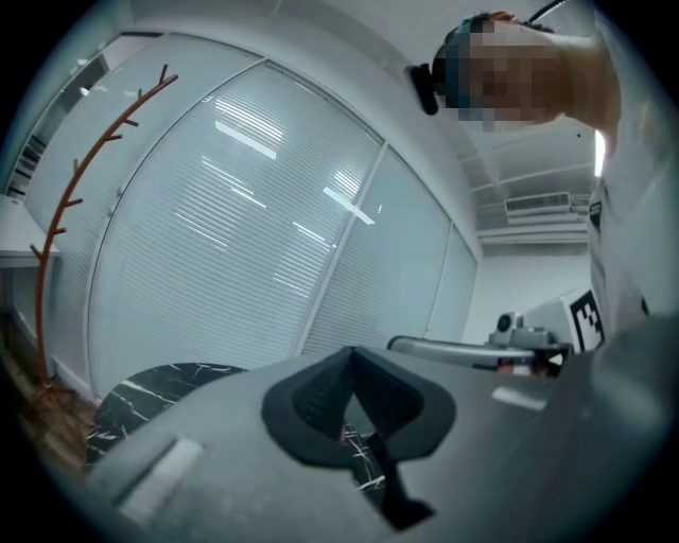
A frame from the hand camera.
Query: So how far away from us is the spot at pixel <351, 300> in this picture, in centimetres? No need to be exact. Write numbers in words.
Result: Ninety-five centimetres
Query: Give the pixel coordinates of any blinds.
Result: <234, 223>
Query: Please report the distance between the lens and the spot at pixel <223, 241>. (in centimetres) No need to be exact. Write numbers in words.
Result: Sixty-two centimetres
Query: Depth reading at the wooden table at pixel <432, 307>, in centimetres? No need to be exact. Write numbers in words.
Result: No wooden table visible
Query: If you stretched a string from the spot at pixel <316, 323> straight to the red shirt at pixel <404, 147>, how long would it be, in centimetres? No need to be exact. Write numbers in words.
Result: Not in this picture
